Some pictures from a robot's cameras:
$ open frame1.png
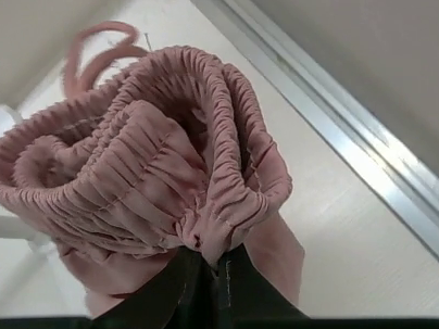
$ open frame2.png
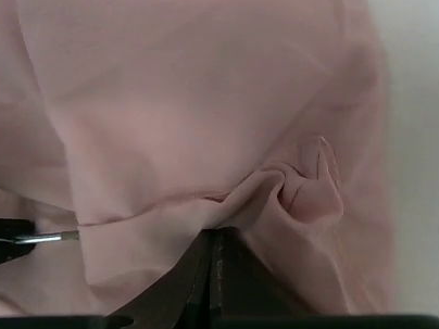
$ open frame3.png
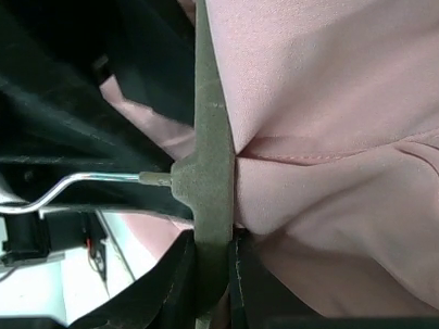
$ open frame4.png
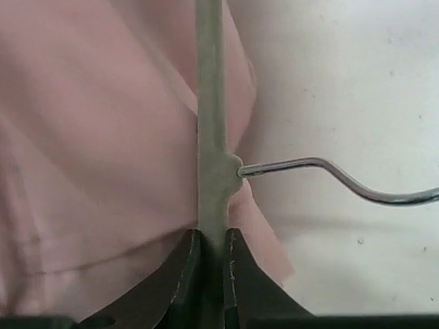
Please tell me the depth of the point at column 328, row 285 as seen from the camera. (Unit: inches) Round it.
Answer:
9
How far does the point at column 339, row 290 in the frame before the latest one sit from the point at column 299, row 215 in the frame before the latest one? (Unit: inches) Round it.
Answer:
1
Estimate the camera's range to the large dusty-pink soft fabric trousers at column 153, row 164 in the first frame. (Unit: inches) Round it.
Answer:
5
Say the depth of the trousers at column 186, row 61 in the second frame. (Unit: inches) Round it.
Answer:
6
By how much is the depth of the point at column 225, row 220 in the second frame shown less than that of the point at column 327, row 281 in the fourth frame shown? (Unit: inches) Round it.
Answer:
3
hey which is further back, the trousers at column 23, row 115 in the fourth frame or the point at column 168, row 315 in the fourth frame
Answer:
trousers at column 23, row 115 in the fourth frame
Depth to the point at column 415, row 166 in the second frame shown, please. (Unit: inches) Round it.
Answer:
5
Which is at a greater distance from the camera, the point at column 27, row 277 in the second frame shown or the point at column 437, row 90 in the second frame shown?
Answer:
point at column 27, row 277 in the second frame shown
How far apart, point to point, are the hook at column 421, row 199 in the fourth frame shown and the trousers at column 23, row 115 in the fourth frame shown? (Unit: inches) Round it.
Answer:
7
